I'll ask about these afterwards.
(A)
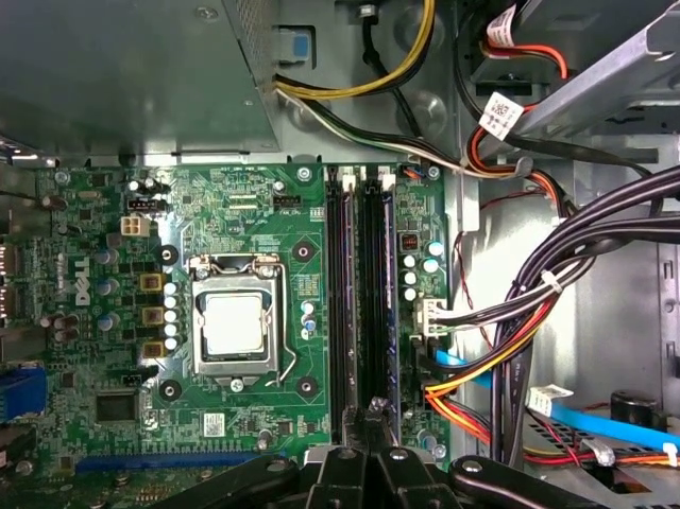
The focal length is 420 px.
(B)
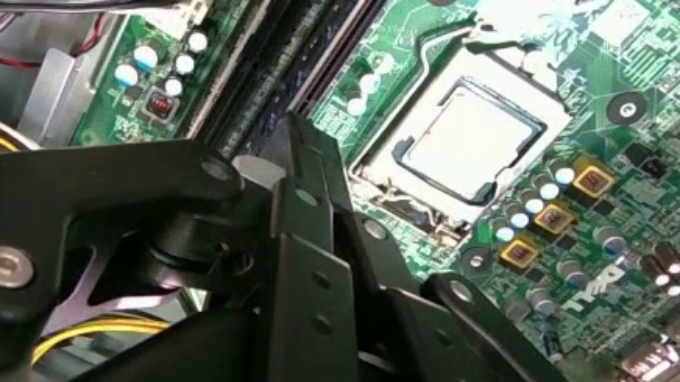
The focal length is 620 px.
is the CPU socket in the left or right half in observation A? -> left
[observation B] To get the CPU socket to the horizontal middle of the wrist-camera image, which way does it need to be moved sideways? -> left
